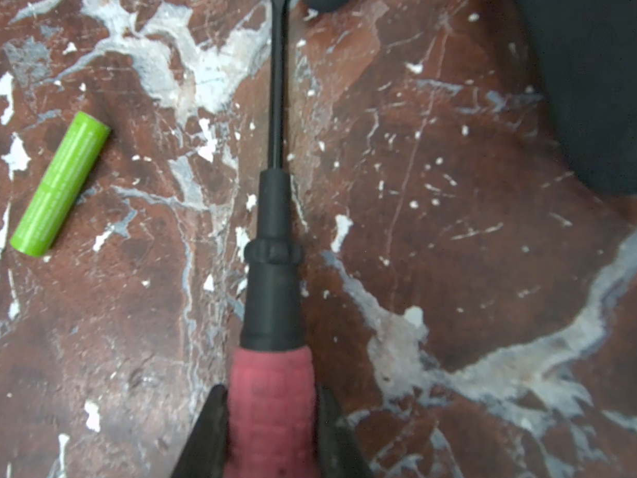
To widen the gap between the battery at (43, 219) and the screwdriver at (271, 467) by nudging only the screwdriver at (271, 467), which side of the screwdriver at (271, 467) do you touch, left or right, in the camera's view? left
Which way should the gripper drift, left or right, to bump into the battery at (43, 219)? left
If a waterline drawn on the image rose steadily from its bottom edge, which of the battery at (43, 219) or the screwdriver at (271, 467) would it reach first? the screwdriver
